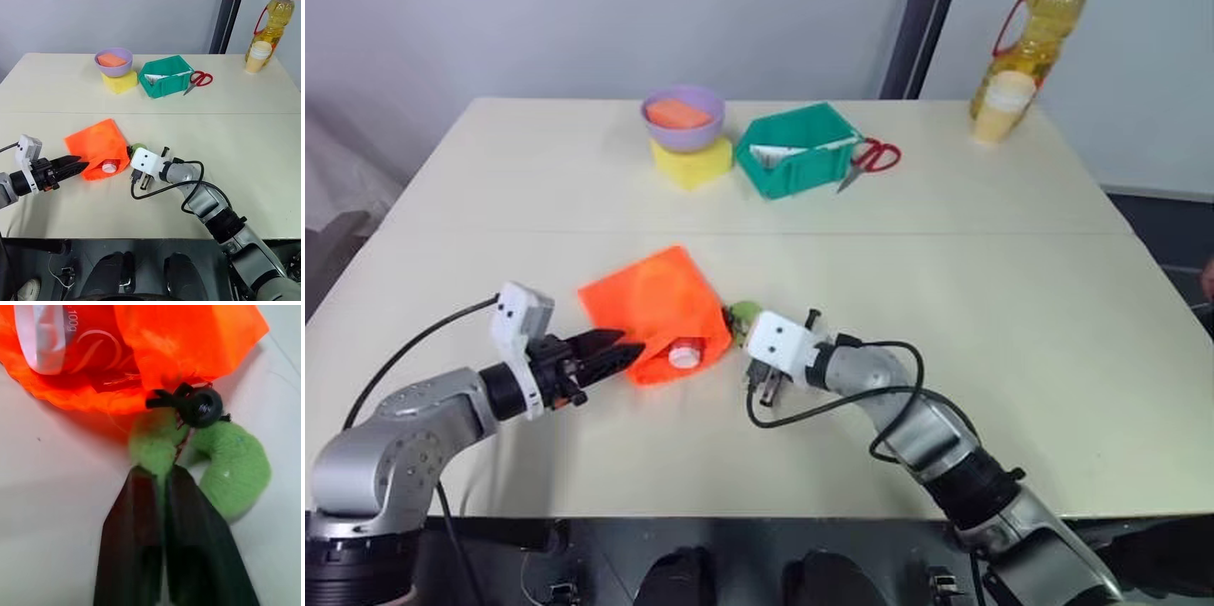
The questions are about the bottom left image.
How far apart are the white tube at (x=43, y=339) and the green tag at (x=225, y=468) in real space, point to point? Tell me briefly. roughly 8.4 cm
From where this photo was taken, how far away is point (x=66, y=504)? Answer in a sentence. That's 9.0 cm.
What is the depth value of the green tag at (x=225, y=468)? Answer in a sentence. The camera is 10.1 cm from the green tag at (x=225, y=468).
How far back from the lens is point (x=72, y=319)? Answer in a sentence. I'd estimate 8.6 cm.
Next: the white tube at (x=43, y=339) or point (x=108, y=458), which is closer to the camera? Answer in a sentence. The white tube at (x=43, y=339) is nearer the lens.
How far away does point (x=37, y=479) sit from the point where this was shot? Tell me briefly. Looks like 9.1 cm.
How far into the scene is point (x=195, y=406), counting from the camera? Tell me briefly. Roughly 8.8 cm from the viewpoint.
